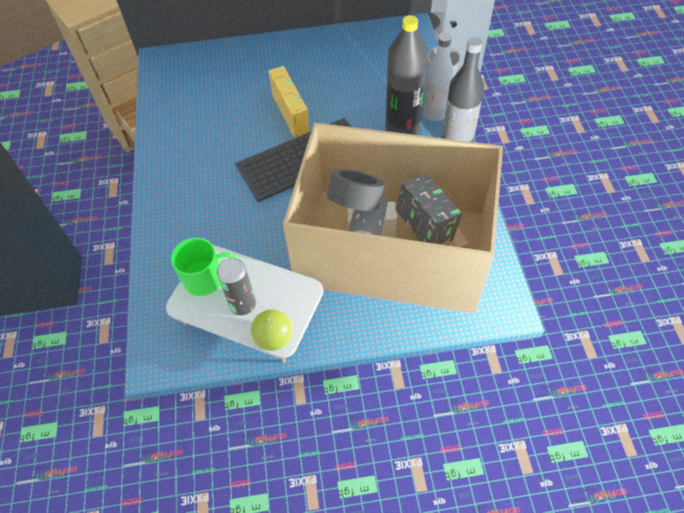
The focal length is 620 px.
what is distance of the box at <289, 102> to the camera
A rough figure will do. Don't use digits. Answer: One hundred forty-nine centimetres
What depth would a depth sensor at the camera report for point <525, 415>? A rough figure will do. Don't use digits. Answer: Two hundred one centimetres
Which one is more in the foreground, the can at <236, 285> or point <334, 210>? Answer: The can at <236, 285>
